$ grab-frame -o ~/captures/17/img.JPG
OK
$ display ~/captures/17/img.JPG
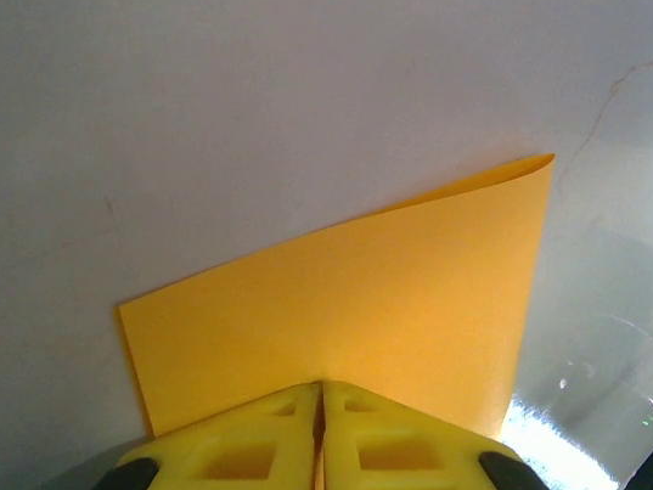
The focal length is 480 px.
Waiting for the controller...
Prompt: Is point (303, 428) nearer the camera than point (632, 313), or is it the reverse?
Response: point (303, 428)

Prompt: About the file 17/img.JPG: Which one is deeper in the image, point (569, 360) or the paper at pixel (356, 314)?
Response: point (569, 360)

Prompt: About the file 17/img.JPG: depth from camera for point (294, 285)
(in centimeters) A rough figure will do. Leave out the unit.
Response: 8

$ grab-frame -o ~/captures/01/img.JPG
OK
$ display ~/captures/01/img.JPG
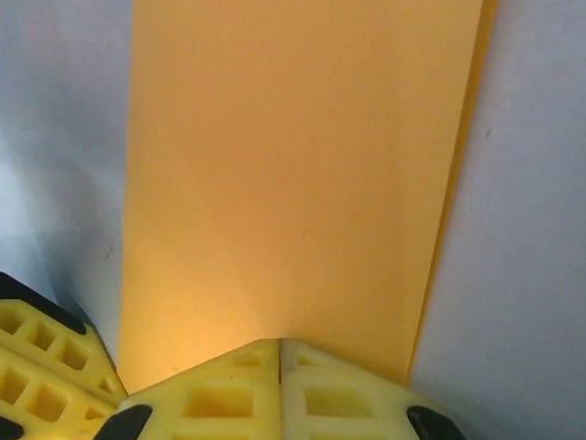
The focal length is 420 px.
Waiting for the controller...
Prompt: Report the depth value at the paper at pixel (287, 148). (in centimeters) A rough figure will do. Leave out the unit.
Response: 9

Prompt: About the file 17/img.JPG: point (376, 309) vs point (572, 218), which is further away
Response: point (572, 218)

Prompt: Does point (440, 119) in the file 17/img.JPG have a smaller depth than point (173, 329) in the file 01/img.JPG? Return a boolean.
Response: true

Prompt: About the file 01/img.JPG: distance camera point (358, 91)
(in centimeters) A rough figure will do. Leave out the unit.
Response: 8

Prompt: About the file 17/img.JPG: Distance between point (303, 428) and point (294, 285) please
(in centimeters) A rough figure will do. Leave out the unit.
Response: 2

